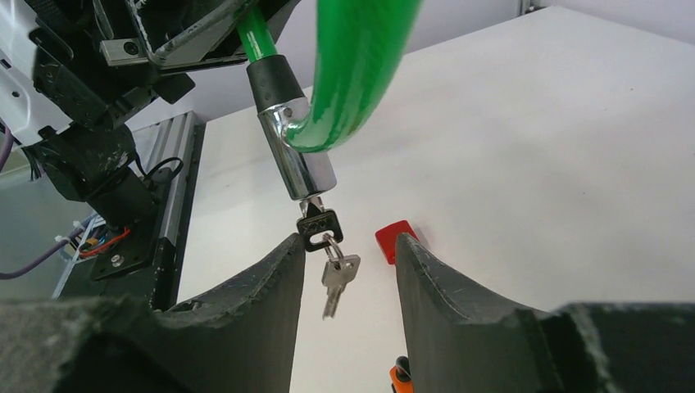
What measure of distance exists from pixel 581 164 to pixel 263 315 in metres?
0.38

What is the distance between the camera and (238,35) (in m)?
0.14

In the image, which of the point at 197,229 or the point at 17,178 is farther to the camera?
the point at 17,178

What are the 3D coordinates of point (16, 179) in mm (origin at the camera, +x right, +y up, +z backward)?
(-638, 33, -666)

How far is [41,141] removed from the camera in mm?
343

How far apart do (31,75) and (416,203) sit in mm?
339

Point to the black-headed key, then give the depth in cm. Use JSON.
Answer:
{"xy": [320, 226], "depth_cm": 14.8}

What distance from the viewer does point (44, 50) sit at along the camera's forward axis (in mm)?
235

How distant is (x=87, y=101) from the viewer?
258 mm

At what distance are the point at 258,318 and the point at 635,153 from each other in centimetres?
41.7

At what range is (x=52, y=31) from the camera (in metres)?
0.23

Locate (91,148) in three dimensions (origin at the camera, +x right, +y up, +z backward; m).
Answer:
(-0.275, 0.051, -0.369)

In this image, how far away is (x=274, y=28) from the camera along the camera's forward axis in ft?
0.49

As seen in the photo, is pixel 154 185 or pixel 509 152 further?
pixel 154 185

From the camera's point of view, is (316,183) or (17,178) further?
(17,178)

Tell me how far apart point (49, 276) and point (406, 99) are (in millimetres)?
527

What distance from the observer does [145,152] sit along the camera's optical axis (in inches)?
24.34

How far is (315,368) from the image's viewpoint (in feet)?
0.88
